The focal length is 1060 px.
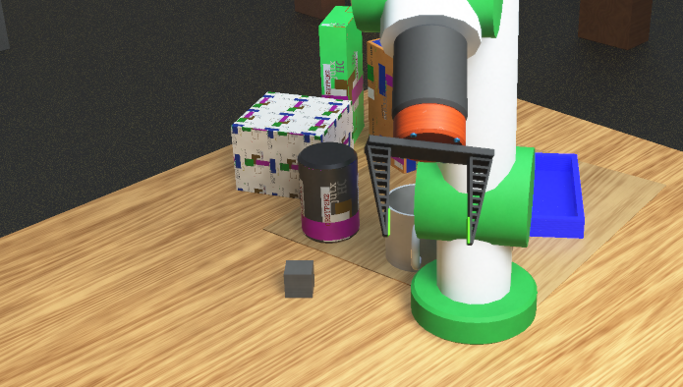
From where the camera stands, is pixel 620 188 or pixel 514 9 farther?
pixel 620 188

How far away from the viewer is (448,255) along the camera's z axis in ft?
3.719

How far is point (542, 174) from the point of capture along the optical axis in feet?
4.856

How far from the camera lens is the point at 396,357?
112.8 centimetres

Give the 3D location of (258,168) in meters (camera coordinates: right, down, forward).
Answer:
(-0.112, -0.034, 1.446)

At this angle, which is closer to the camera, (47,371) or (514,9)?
(514,9)

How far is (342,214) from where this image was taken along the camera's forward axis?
51.94 inches

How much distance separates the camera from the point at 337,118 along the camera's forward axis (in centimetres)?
144.3

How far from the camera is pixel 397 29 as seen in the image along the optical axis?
849mm

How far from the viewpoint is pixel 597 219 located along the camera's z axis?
136.8 centimetres

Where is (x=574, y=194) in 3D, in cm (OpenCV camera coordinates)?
(30.6, 0.2, 139.5)

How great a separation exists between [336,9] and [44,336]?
0.652 m

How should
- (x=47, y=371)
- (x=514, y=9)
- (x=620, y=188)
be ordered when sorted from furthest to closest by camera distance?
1. (x=620, y=188)
2. (x=47, y=371)
3. (x=514, y=9)

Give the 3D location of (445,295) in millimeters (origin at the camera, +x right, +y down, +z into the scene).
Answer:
(114, 111, 1160)

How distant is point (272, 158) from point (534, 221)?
14.12 inches

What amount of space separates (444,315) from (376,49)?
1.567 ft

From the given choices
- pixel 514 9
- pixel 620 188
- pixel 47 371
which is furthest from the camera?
pixel 620 188

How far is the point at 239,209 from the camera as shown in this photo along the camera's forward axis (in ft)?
4.691

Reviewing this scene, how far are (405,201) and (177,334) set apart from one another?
1.072 ft

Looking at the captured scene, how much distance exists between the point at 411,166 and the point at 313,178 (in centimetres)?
24.7

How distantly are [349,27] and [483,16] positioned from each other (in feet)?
2.210

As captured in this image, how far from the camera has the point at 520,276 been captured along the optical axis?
1.190 metres
